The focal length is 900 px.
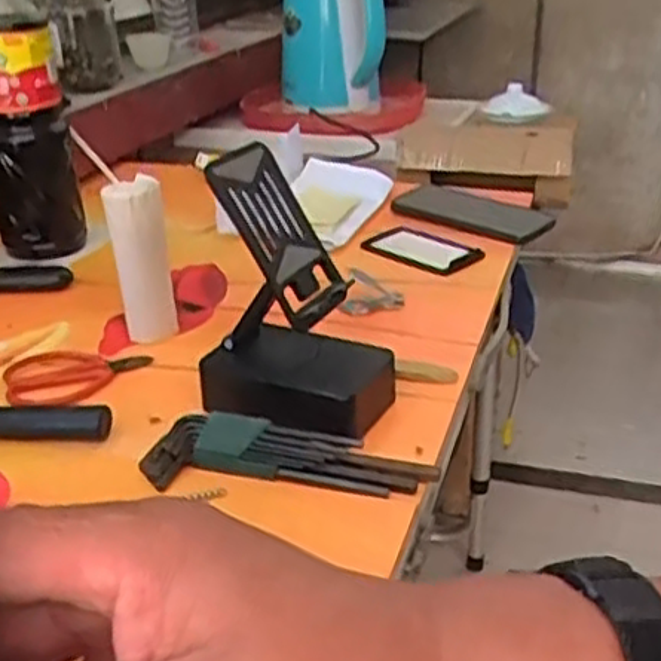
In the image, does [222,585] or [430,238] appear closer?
[222,585]

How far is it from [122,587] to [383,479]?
0.34 meters

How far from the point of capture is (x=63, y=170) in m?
0.84

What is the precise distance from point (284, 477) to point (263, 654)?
0.35 m

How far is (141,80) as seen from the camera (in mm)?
1210

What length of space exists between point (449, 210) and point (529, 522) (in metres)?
0.57

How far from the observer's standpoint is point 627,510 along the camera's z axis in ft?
4.37

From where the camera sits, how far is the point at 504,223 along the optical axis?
877mm

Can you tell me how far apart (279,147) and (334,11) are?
14.77 inches

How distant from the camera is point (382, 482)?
537 mm

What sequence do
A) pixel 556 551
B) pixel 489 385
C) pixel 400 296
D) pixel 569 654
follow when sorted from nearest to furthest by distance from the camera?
1. pixel 569 654
2. pixel 400 296
3. pixel 556 551
4. pixel 489 385

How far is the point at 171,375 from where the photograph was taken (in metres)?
0.67

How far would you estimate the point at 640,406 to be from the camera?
147.6 cm

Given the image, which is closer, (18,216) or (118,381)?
(118,381)

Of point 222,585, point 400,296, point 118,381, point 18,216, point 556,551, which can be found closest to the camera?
point 222,585

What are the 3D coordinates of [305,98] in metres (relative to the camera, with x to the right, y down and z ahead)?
(-0.039, -0.369, 1.464)

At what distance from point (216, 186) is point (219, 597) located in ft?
1.23

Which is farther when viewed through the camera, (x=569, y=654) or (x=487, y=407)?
(x=487, y=407)

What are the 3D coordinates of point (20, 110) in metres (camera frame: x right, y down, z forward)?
(-0.268, -0.189, 0.806)

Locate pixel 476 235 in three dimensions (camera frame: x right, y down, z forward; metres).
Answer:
(0.143, -0.093, 0.880)

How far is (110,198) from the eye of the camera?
2.168 ft

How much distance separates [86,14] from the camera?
110.6 cm

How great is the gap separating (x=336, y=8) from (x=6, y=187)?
26.50 inches
